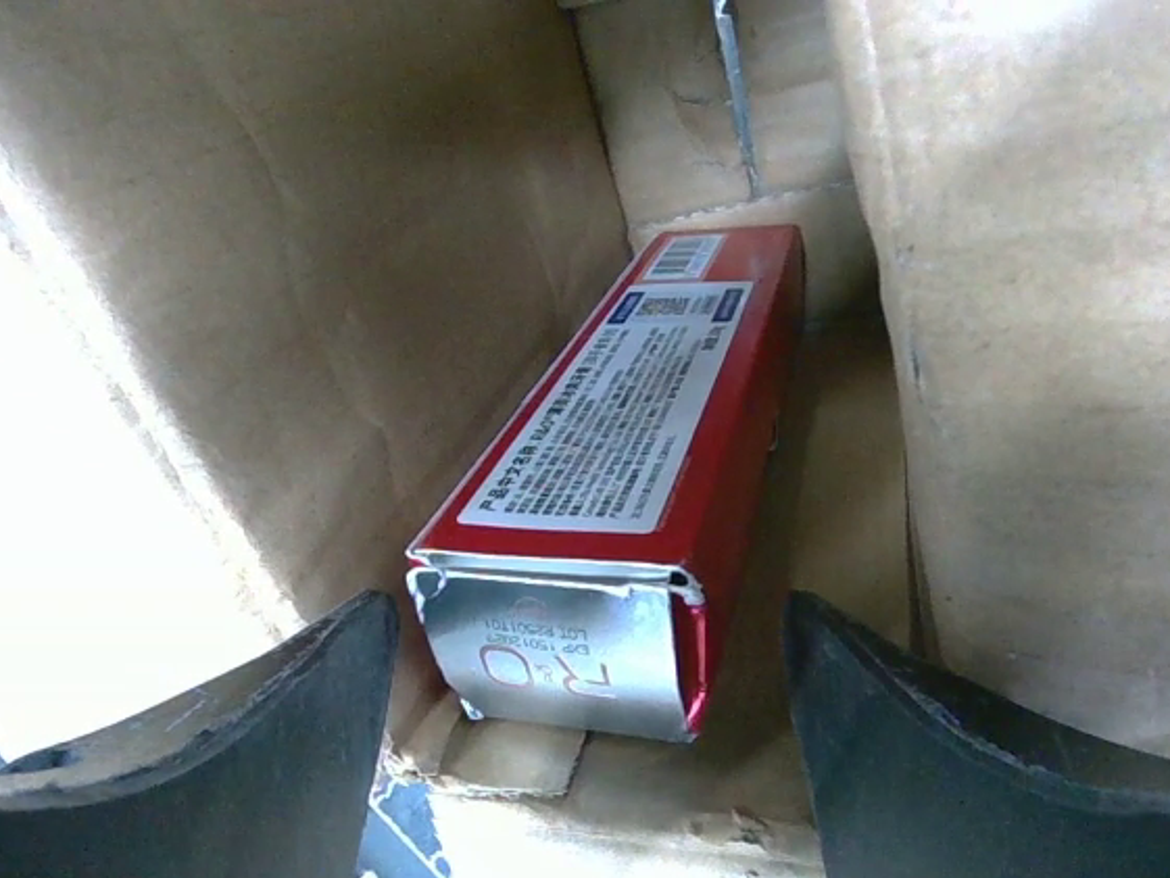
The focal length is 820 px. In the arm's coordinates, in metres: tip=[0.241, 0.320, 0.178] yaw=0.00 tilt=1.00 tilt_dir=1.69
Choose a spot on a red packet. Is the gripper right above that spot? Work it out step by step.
Red packet: pixel (626, 418)
Where the gripper would land: (590, 615)
Gap right in the picture: about 0.004 m
Gap up in the picture: about 0.040 m
Picture right, in the arm's axes = (cos(yaw), sin(yaw)) = (cos(0.00), sin(0.00)) = (1.000, 0.000)
Picture up, in the arm's axes = (-sin(yaw), cos(yaw)) = (0.000, 1.000)
Move = gap right * picture right + gap up * picture up = 0.004 * (1.000, 0.000) + 0.040 * (0.000, 1.000) = (0.004, 0.040) m
Target = tip + move = (0.241, 0.320) + (0.004, 0.040) = (0.245, 0.360) m
Distance to move = sqrt(0.004^2 + 0.040^2) = 0.040 m
Lined up (within 0.02 m)? 0.040 >= 0.02, so no
